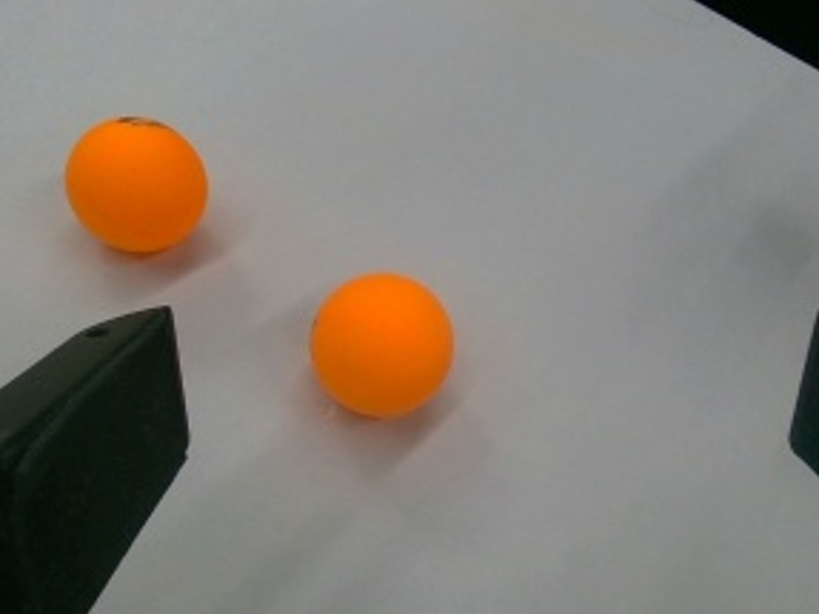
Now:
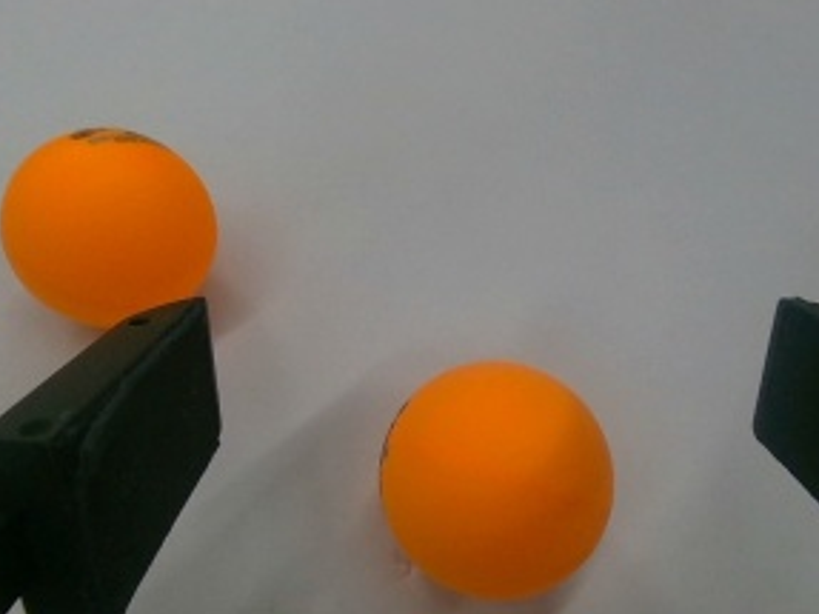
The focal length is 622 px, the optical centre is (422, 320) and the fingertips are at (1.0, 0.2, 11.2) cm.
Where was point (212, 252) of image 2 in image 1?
[203, 207]
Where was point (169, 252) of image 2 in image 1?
[174, 205]
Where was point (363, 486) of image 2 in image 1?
[300, 361]
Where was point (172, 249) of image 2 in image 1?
[176, 204]
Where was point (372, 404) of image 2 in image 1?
[308, 309]
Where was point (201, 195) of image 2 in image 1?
[198, 167]
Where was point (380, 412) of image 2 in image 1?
[314, 317]
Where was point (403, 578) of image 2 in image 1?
[324, 415]
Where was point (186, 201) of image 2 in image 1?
[188, 171]
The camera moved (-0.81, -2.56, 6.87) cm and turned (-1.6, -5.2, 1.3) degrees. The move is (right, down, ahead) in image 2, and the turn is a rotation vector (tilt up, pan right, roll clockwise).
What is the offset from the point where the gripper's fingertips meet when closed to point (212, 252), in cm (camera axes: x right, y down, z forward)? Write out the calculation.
In image 1: (203, 207)
Lens distortion: small
Corrected for the turn = (203, 207) rotated by (1.6, 5.2, -1.3) degrees = (261, 197)
Shift in y = 197 − 252 = -55 px
Pixels from centre = 197 − 320 = -123 px
Depth = (focal length × move down − pixels from centre × move ahead) / shift = (622 × (-2.56) − (-123) × 6.87) / (-55) = (-1592.32 − (-845.01)) / (-55) = -747.31 / (-55) = 13.6 cm
Right of the camera = (x − centre x) × depth / focal length = (212 − 422) × 13.6 / 622 = -4.6 cm
Down from the camera = (y − centre y) × depth / focal length = (252 − 320) × 13.6 / 622 = -1.5 cm
From the fingertips = (right, down, depth) − fingertips = (-4.6, -1.5, 13.6) − (1.0, 0.2, 11.2) = (-5.6, -1.7, 2.4) cm
Would closing now pinch that exact spot? no
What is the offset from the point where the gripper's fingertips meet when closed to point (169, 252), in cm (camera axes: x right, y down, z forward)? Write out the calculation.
In image 1: (174, 205)
Lens distortion: small
Corrected for the turn = (174, 205) rotated by (1.6, 5.2, -1.3) degrees = (234, 196)
Shift in x = 234 − 169 = 65 px
Pixels from centre = 234 − 422 = -188 px
Depth = (focal length × move right − pixels from centre × move ahead) / shift = (622 × (-0.81) − (-188) × 6.87) / 65 = (-503.82 − (-1291.56)) / 65 = 787.74 / 65 = 12.1 cm
Right of the camera = (x − centre x) × depth / focal length = (169 − 422) × 12.1 / 622 = -4.9 cm
Down from the camera = (y − centre y) × depth / focal length = (252 − 320) × 12.1 / 622 = -1.3 cm
From the fingertips = (right, down, depth) − fingertips = (-4.9, -1.3, 12.1) − (1.0, 0.2, 11.2) = (-5.9, -1.5, 0.9) cm
Would closing now pinch that exact spot? no
